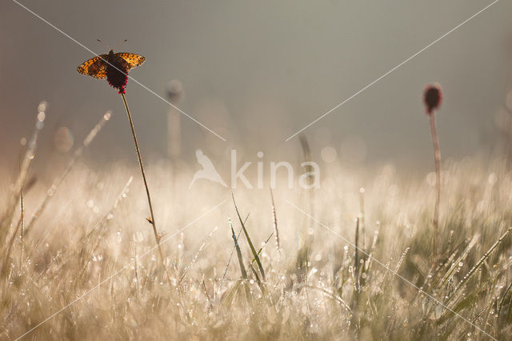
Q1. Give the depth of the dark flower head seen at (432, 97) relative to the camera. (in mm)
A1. 379 mm.

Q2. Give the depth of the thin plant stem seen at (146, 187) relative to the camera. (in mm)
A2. 281 mm.

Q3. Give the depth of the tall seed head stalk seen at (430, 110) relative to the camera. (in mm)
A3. 381 mm.

